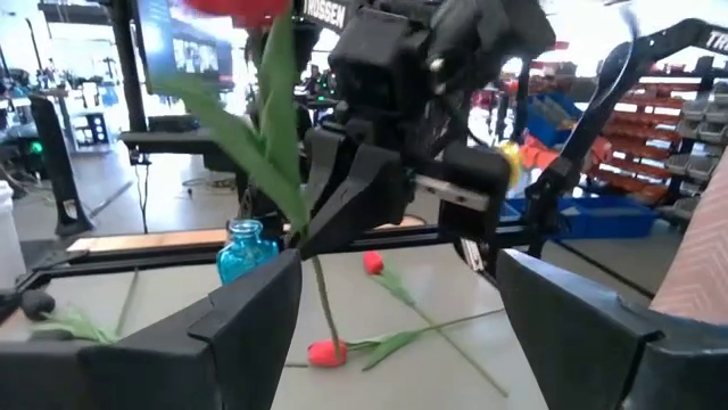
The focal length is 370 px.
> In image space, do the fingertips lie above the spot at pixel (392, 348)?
yes
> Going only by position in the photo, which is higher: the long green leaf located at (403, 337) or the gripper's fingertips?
the gripper's fingertips
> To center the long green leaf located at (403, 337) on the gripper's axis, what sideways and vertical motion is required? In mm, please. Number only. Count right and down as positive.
[+37, +275]
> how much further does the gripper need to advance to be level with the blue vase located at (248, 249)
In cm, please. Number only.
36.9
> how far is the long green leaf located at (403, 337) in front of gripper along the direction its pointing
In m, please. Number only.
0.309
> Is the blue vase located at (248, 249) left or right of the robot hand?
left
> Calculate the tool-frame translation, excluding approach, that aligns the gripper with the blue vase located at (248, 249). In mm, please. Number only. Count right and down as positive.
[-178, +175]
